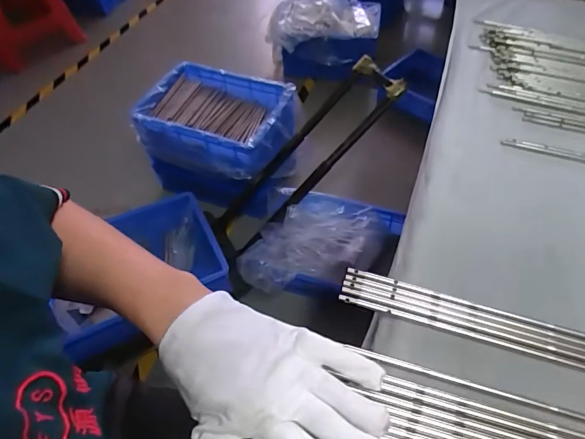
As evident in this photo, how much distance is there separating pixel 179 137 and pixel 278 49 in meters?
0.748

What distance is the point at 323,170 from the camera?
41.09 inches

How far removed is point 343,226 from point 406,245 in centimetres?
76.3

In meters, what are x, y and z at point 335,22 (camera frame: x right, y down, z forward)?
(0.164, -0.737, 1.513)

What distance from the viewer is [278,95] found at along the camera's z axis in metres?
1.230

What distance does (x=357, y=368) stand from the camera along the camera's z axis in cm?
28.8

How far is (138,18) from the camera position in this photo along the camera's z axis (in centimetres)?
196.2

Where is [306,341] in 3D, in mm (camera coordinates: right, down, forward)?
(10, 88, 294)

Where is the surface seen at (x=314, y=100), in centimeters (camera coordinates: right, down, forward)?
(9.5, -50.2, 171.4)

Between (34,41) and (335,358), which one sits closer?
(335,358)

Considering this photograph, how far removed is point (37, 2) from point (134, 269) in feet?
5.932

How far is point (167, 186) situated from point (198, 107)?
270 millimetres

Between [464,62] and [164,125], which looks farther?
[164,125]

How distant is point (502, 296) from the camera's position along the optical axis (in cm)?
33.9

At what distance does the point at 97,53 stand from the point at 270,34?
74.0 centimetres

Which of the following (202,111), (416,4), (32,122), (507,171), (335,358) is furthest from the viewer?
(416,4)

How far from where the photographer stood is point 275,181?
4.106ft

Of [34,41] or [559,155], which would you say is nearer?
[559,155]

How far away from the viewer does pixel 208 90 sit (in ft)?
4.239

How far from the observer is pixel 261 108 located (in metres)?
1.285

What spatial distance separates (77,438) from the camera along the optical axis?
231mm

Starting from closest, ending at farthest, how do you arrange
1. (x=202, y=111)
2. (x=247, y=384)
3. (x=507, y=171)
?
(x=247, y=384) → (x=507, y=171) → (x=202, y=111)

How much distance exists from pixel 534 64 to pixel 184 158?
912mm
